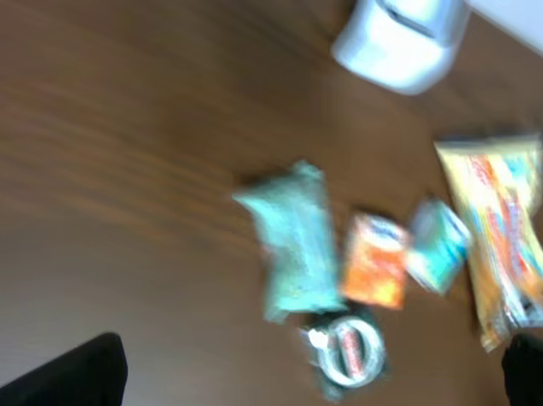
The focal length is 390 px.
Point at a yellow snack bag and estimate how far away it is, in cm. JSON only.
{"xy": [524, 299], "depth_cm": 39.3}
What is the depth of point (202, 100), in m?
0.321
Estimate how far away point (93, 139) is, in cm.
28.6
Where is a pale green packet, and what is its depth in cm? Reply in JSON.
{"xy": [286, 203], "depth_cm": 31.2}
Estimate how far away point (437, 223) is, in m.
0.378
